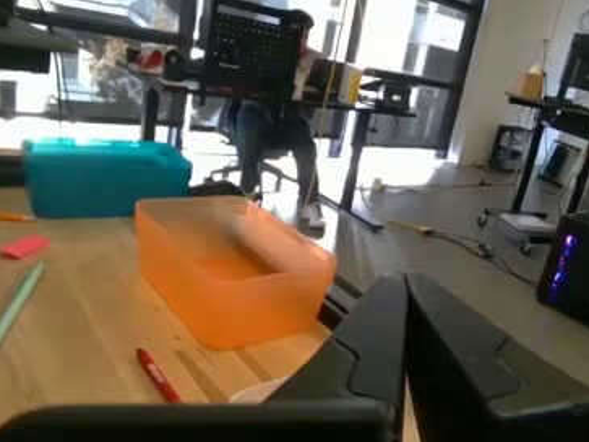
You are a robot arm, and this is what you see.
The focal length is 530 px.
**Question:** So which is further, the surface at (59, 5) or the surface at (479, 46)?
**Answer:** The surface at (479, 46)

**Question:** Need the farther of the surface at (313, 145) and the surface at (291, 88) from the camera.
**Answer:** The surface at (313, 145)

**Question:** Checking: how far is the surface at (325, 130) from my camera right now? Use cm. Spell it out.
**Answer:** Four hundred twenty centimetres

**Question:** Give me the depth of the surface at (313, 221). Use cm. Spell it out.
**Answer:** Three hundred thirty-two centimetres

